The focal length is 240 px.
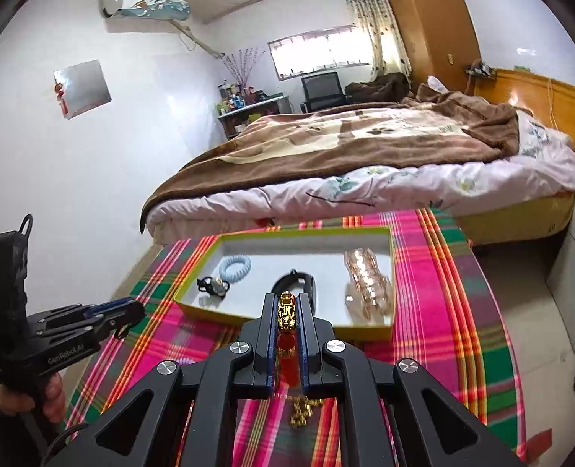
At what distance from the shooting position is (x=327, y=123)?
4.000 ft

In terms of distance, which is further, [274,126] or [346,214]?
[274,126]

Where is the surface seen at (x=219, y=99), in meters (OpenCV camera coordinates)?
(-0.798, -1.600, 2.392)

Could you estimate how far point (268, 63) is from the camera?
2275 millimetres

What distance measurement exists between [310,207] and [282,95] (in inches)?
93.00

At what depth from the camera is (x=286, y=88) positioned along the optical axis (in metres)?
2.42

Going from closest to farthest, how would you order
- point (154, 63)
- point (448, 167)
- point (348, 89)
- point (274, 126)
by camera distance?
point (448, 167) → point (274, 126) → point (154, 63) → point (348, 89)

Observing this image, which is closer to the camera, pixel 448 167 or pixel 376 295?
pixel 376 295

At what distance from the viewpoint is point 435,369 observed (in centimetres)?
16.0

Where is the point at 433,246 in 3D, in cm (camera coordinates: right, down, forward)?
(20.4, 1.7, 28.4)

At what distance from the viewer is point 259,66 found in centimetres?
231.0

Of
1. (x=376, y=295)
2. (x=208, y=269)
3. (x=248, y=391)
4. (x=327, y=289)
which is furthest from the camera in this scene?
(x=208, y=269)

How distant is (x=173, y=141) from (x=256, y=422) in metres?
2.08

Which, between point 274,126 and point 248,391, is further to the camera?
point 274,126

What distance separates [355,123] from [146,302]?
1252mm

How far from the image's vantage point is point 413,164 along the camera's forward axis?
0.62 meters

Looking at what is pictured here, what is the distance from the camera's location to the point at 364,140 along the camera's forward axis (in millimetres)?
861

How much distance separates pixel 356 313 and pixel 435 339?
0.09 m

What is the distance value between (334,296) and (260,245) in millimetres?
157

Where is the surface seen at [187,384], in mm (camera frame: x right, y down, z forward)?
(-32, 49, 60)

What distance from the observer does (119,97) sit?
1.16m

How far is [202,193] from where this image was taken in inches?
31.09

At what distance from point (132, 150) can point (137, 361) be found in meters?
1.62
